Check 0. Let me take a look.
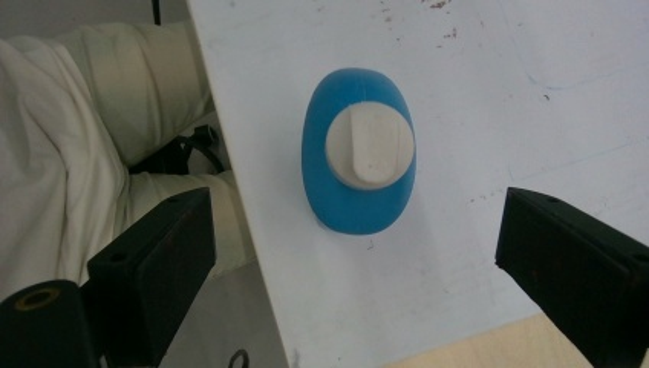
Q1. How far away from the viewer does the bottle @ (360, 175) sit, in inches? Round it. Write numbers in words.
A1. Four inches

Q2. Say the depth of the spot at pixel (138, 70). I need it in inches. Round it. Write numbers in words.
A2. Seventeen inches

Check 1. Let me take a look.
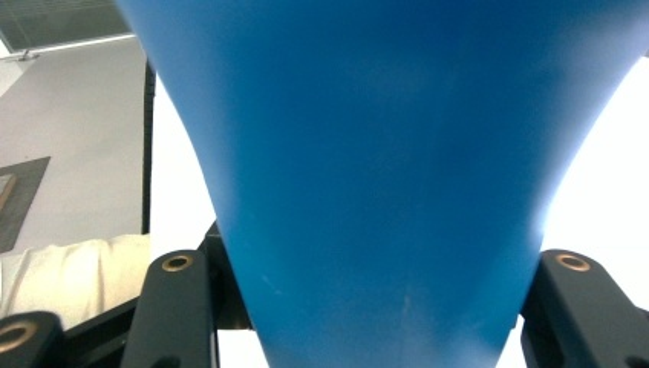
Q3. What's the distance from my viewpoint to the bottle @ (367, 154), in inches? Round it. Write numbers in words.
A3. Two inches

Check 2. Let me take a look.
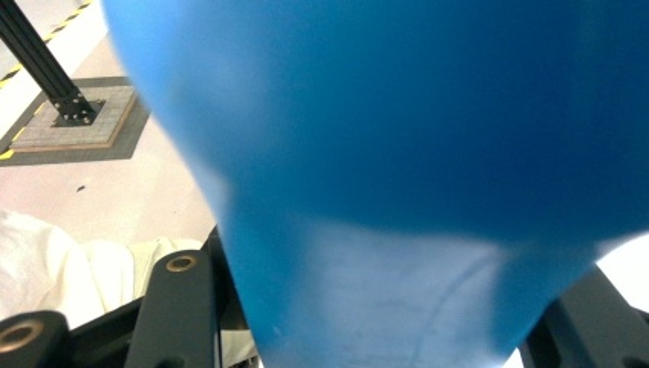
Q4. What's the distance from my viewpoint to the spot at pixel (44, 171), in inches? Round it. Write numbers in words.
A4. Fifty-eight inches

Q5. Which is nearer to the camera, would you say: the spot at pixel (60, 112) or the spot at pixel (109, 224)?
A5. The spot at pixel (109, 224)

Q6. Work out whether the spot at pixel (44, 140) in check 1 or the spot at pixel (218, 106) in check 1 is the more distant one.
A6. The spot at pixel (44, 140) in check 1

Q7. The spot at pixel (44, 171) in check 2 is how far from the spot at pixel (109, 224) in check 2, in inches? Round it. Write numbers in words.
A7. Twenty inches

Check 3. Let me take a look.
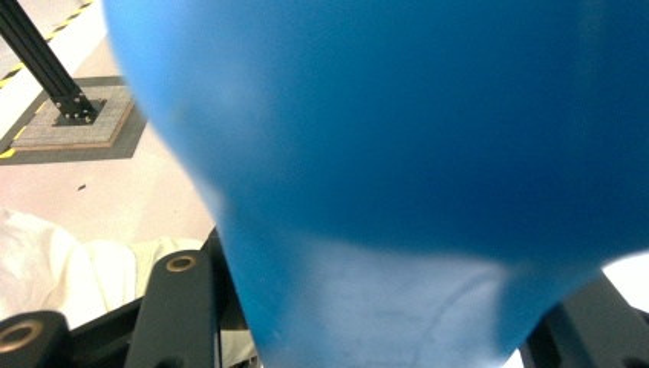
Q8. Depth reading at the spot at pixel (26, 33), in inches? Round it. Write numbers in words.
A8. Sixty-one inches

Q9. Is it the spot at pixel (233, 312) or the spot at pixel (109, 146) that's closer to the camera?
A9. The spot at pixel (233, 312)

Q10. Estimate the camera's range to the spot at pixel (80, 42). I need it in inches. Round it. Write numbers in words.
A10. Ninety-one inches

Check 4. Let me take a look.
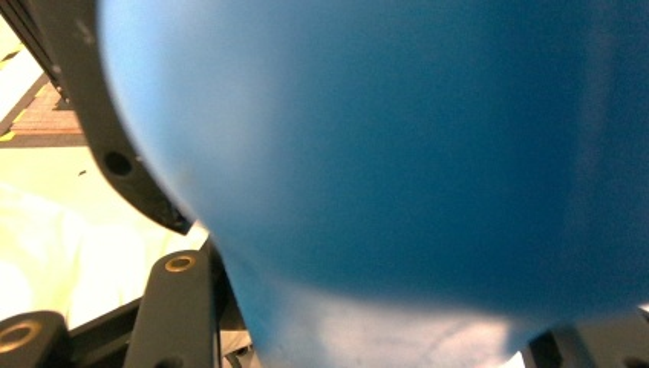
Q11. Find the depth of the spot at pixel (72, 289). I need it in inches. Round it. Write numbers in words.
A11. Thirteen inches

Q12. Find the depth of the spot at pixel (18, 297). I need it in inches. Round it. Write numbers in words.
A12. Twelve inches

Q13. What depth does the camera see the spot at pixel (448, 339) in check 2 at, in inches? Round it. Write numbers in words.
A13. Three inches

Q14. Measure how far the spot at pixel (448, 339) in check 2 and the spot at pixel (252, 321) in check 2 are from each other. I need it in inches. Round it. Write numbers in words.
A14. Two inches

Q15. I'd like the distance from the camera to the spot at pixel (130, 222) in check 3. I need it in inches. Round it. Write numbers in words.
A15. Forty-nine inches

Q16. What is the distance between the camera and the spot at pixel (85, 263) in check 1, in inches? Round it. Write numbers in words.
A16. Thirteen inches

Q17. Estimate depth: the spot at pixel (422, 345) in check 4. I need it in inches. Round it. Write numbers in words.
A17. Three inches

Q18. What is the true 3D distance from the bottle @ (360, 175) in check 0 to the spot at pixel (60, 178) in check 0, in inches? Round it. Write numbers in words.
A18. Sixteen inches

